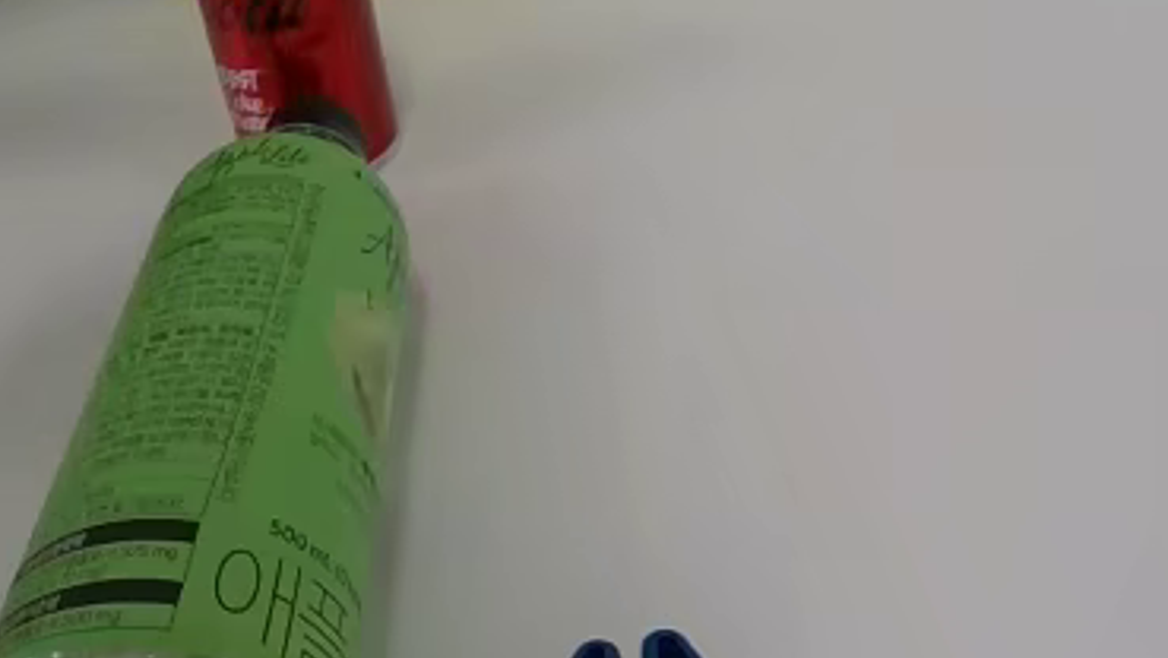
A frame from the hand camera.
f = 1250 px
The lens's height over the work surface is 0.223 m.
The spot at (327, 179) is 0.058 m above the work surface.
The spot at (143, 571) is 0.063 m above the work surface.
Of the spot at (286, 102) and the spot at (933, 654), the spot at (933, 654) is lower.
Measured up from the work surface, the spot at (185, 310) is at 0.064 m.
